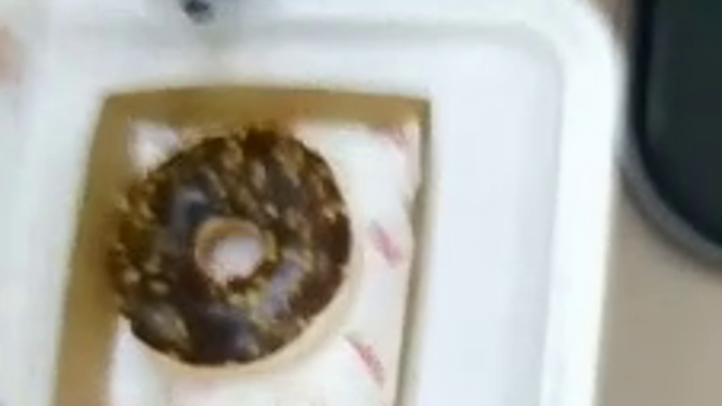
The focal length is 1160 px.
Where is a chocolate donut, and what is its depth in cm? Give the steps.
Position in the image: (241, 183)
Opposite edges: (113, 283), (346, 216)
Size in pixels = √((346 − 113)² + (283 − 216)²) = 242 px
True size ≈ 8.8 cm
Distance from the camera = focal length × true size / size in pixels = 1160 × 8.8 / 242 = 42.2 cm
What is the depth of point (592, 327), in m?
0.391
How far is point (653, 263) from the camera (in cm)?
41.3
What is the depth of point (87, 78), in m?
0.466
